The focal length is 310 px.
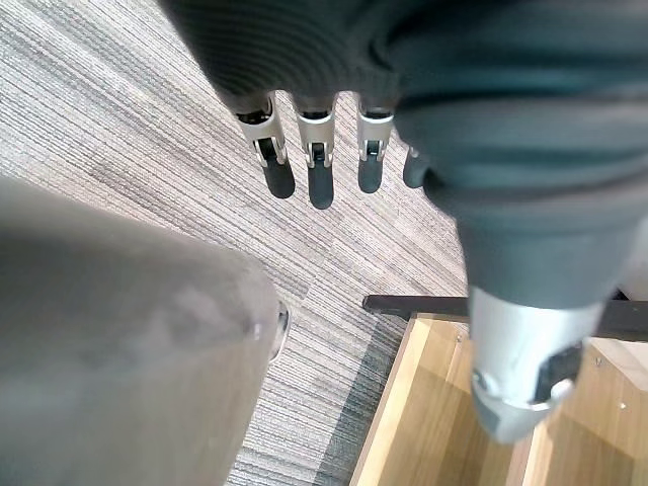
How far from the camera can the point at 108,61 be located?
1.163 ft

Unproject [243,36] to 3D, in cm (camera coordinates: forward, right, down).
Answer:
(6.1, -1.8, -4.3)

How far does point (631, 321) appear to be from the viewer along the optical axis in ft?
0.701

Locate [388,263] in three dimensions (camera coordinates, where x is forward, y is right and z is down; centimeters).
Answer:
(52.9, 9.8, 2.1)

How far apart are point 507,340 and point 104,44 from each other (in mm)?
492

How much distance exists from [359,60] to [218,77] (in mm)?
39

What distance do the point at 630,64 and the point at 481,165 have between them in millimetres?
20

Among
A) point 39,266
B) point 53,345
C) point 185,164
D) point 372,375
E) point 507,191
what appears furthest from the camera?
point 372,375

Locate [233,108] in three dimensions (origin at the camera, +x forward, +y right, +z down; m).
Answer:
(0.095, -0.031, -0.044)

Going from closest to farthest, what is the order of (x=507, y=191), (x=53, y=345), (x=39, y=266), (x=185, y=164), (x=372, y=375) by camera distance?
(x=507, y=191) → (x=53, y=345) → (x=39, y=266) → (x=185, y=164) → (x=372, y=375)

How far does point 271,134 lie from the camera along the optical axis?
0.414ft

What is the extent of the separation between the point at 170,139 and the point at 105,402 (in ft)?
1.169

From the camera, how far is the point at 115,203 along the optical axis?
342 mm

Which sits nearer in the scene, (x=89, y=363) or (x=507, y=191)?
(x=507, y=191)

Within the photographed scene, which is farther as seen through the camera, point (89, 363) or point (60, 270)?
point (60, 270)

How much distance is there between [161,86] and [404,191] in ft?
1.318

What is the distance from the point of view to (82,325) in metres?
0.112

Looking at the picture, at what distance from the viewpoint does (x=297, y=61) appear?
0.066m

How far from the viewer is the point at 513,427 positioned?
6.6cm

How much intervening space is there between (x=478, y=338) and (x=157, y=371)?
4.78 inches

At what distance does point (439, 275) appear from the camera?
0.587m

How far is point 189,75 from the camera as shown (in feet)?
1.299

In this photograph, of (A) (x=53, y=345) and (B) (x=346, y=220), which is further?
(B) (x=346, y=220)
